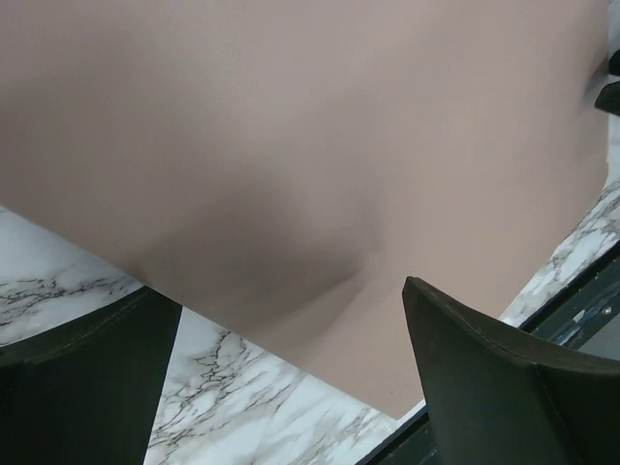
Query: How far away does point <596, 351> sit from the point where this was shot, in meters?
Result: Roughly 0.489 m.
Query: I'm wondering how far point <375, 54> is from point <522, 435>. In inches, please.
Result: Roughly 4.8 in.
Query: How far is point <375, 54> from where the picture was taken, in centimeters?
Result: Roughly 13.6 cm.
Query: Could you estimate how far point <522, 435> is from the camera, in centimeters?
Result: Roughly 6.6 cm.
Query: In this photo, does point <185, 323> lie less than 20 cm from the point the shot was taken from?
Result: Yes.
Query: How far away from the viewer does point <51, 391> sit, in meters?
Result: Roughly 0.070 m.
